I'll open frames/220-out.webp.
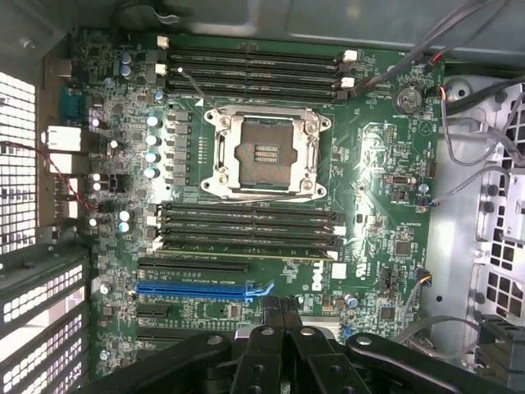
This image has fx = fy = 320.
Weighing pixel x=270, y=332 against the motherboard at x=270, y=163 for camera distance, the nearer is pixel x=270, y=332.
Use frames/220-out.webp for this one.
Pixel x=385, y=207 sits 0.273 metres from the camera.
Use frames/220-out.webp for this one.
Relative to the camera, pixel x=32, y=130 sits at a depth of 0.222 metres.
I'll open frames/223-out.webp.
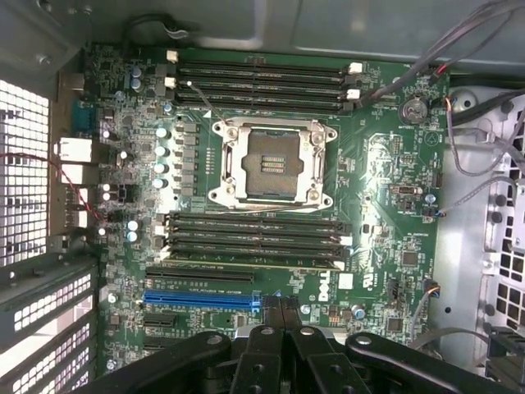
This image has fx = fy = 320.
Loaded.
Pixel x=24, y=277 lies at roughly 0.209 metres from the camera.
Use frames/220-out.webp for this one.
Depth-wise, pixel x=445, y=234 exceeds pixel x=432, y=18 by 0.078 metres.
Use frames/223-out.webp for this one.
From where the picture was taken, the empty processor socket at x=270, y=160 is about 0.267 metres away.
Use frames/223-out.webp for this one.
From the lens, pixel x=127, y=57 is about 0.265 metres away.
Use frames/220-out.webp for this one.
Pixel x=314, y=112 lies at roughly 0.261 metres from the camera.
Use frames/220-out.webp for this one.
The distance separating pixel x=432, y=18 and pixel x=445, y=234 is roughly 0.181 metres.
